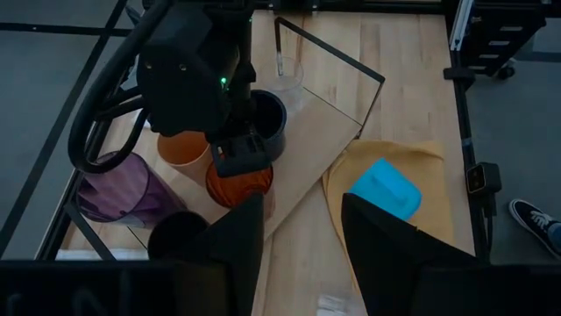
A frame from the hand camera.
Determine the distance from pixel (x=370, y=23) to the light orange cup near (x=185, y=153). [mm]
~543 millimeters
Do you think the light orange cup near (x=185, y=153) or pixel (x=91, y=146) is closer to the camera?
the light orange cup near (x=185, y=153)
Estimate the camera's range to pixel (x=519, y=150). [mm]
~1490 millimeters
